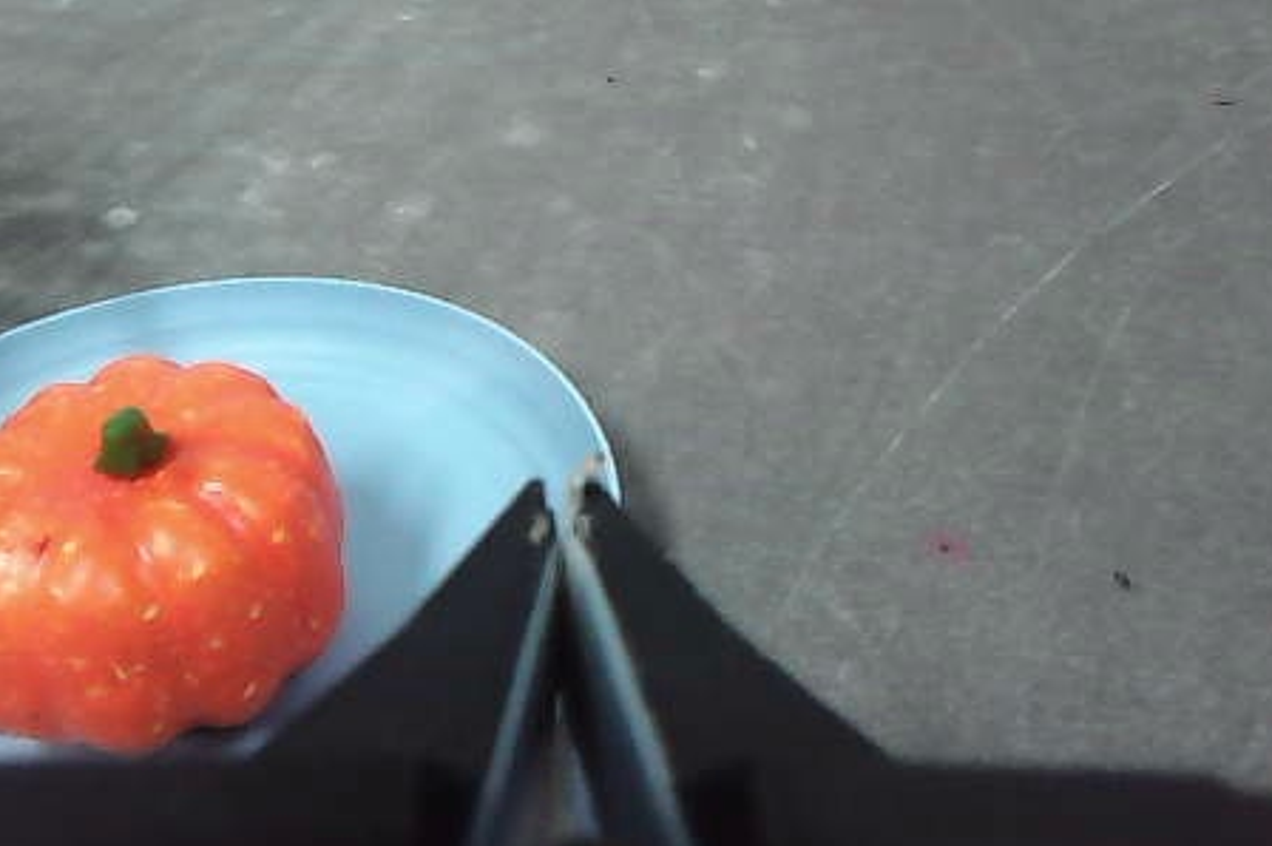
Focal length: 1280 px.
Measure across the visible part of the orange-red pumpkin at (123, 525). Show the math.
Physical size ~ 7.5 cm
Opposite edges: (83, 382), (183, 734)
Size in the image = sqrt((183 - 83)**2 + (734 - 382)**2) = 366 px
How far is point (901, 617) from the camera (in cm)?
27.6
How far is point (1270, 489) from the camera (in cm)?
29.9
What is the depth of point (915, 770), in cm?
5.8
